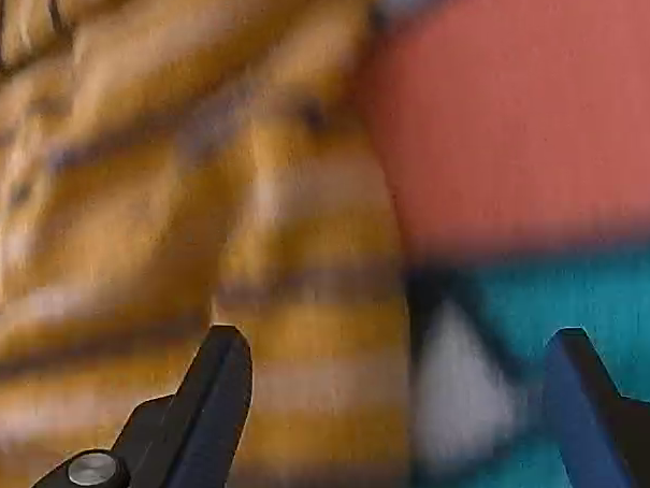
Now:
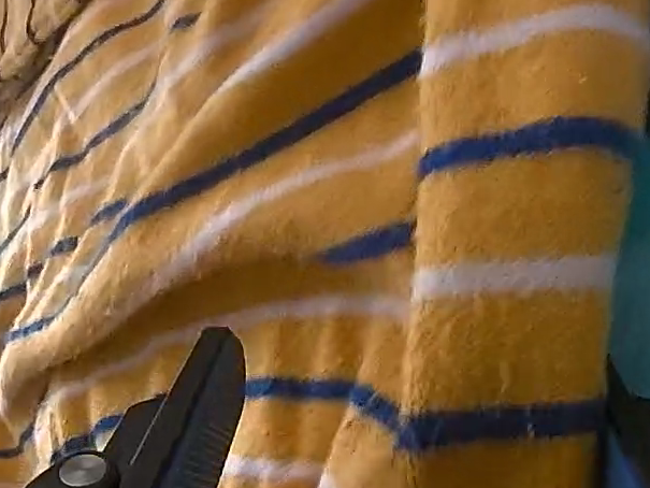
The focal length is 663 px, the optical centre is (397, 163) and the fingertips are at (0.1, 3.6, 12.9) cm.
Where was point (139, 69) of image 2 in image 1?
out of view
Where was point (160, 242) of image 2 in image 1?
out of view
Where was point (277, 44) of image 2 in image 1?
[71, 290]
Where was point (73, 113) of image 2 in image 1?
out of view
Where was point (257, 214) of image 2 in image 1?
[54, 432]
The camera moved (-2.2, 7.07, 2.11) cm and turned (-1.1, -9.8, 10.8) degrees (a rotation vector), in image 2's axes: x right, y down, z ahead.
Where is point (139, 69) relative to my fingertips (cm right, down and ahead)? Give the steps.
Same point in image 1: out of view, so can't triangulate
Depth ≈ 23.0 cm
Right of the camera ≈ -9.6 cm
Down from the camera ≈ -3.5 cm
Offset = (right, down, depth) - fingertips = (-9.6, -3.5, 23.0) - (0.1, 3.6, 12.9) = (-9.7, -7.1, 10.1) cm
Would closing now pinch that exact spot? no
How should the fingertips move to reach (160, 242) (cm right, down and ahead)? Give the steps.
Same point in image 1: out of view, so can't triangulate
Depth ≈ 15.7 cm
Right of the camera ≈ -5.9 cm
Down from the camera ≈ 2.0 cm
Offset = (right, down, depth) - fingertips = (-5.9, 2.0, 15.7) - (0.1, 3.6, 12.9) = (-6.0, -1.6, 2.8) cm
Would closing now pinch that exact spot? no
